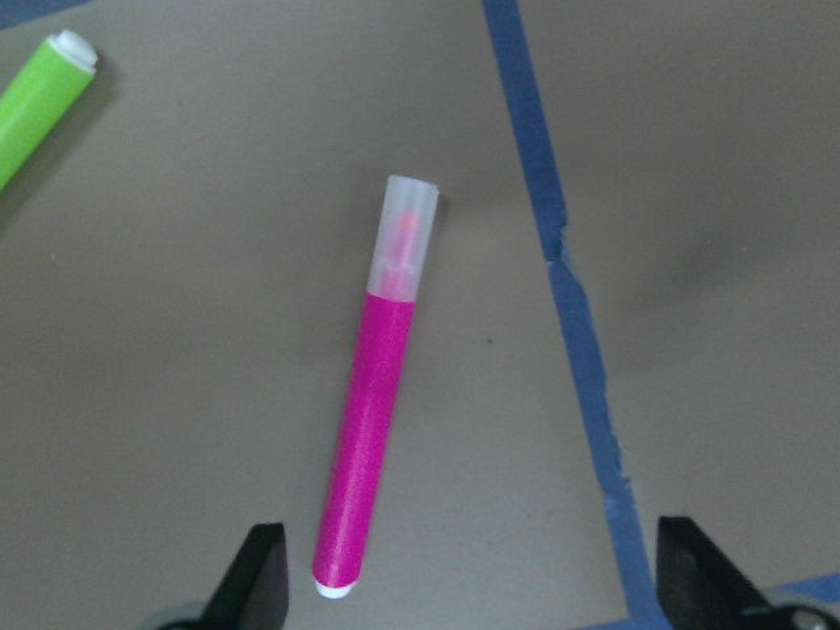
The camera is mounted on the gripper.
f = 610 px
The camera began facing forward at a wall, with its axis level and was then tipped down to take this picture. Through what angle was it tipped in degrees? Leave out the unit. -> 82
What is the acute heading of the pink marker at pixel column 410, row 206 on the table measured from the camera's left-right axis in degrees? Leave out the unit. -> 78
